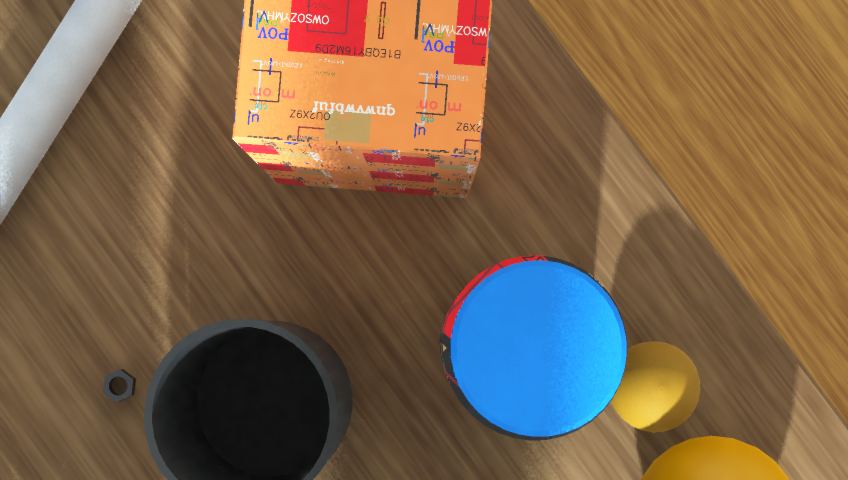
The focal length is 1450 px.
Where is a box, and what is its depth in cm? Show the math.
Location: (364, 92)
Endpoints: (237, 80), (484, 99)
Size in the image = √((484 − 237)² + (99 − 80)²) = 248 px
Real size ≈ 8.7 cm
Distance from the camera = focal length × real size / size in the image = 1450 × 8.7 / 248 = 50.9 cm
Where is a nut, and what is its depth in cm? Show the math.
Location: (110, 380)
Endpoints: (103, 392), (135, 378)
Size in the image = √((135 − 103)² + (392 − 378)²) = 35 px
Real size ≈ 1.6 cm
Distance from the camera = focal length × real size / size in the image = 1450 × 1.6 / 35 = 66.3 cm
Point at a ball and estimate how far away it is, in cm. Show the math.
Location: (657, 387)
Endpoints: (645, 430), (672, 345)
Size in the image = √((672 − 645)² + (430 − 345)²) = 89 px
Real size ≈ 3.8 cm
Distance from the camera = focal length × real size / size in the image = 1450 × 3.8 / 89 = 61.9 cm
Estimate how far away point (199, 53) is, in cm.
66.6
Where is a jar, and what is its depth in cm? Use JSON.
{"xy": [534, 347], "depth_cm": 51.2}
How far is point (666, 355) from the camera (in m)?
0.623
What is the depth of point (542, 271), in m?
0.513
